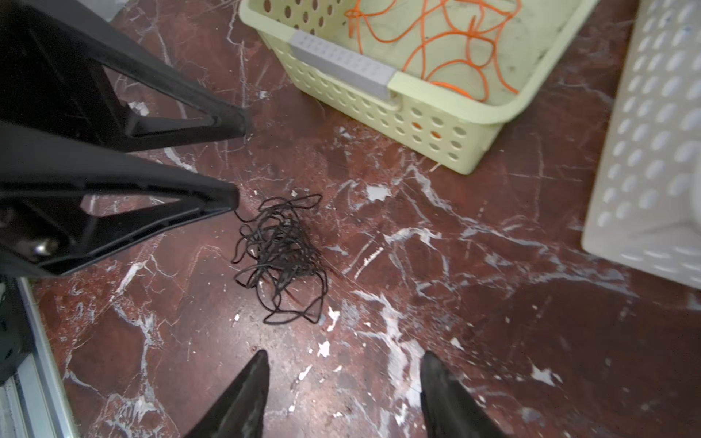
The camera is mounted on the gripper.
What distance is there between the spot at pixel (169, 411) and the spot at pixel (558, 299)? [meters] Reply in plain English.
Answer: The spot at pixel (169, 411) and the spot at pixel (558, 299) are 0.311 m apart.
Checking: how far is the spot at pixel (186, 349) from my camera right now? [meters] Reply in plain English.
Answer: The camera is separated from the spot at pixel (186, 349) by 0.221 m.
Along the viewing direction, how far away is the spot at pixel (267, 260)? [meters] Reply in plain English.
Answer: The depth of the spot at pixel (267, 260) is 0.219 m.
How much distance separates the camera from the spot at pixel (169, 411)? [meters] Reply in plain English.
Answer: In this image, the depth of the spot at pixel (169, 411) is roughly 0.211 m.
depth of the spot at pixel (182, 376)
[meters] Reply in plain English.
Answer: The spot at pixel (182, 376) lies at roughly 0.216 m from the camera.
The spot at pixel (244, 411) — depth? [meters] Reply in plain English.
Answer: In camera coordinates, the spot at pixel (244, 411) has a depth of 0.071 m.
